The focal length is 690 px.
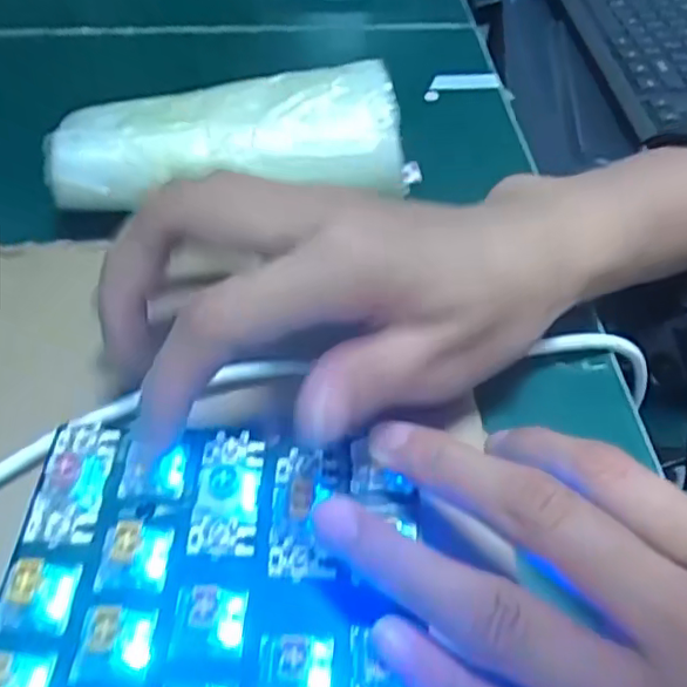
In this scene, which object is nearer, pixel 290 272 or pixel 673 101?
pixel 290 272

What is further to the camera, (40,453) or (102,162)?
(102,162)

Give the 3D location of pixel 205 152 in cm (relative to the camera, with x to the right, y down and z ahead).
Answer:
(-5.0, -6.9, 24.8)

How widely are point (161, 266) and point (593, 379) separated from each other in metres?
0.134

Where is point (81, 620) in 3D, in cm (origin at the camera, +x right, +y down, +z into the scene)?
(-5.7, 6.0, 15.0)

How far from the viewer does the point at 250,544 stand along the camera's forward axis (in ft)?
0.529

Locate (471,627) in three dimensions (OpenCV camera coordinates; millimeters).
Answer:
(24, 53, 128)

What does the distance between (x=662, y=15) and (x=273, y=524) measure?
0.631 metres

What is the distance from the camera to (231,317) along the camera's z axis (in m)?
0.156

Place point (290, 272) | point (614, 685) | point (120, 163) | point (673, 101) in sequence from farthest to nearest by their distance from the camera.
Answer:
point (673, 101), point (120, 163), point (290, 272), point (614, 685)

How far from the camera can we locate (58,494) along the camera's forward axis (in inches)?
6.56

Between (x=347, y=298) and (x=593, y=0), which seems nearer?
(x=347, y=298)

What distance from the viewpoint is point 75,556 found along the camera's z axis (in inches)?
6.23

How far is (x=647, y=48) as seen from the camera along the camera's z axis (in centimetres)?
56.2

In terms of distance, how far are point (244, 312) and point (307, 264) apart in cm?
1.8

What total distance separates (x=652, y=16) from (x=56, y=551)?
0.653 m

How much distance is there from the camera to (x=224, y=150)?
0.248m

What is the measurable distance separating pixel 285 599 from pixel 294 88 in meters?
0.190

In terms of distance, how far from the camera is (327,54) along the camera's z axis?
0.397 metres

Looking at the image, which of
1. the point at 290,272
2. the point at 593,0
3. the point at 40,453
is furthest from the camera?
the point at 593,0

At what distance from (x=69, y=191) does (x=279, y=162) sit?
76mm

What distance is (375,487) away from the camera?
0.563 feet

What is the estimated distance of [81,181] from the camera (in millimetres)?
244
